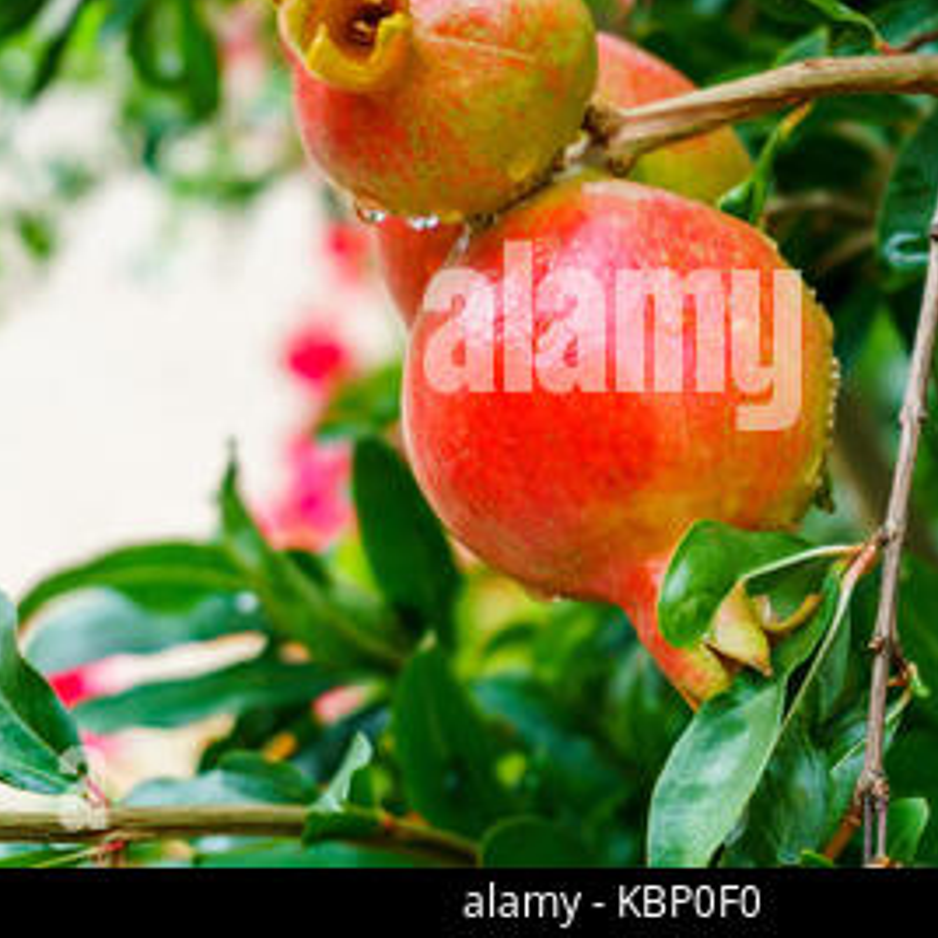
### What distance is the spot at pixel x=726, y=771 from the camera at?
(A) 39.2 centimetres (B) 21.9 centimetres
A

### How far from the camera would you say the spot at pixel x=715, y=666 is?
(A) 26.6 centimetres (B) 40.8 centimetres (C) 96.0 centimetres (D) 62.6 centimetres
B

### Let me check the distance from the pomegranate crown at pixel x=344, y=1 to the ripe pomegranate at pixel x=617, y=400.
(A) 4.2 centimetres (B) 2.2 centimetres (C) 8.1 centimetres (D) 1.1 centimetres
C

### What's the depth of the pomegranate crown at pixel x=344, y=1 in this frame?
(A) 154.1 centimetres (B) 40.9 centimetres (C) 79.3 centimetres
B

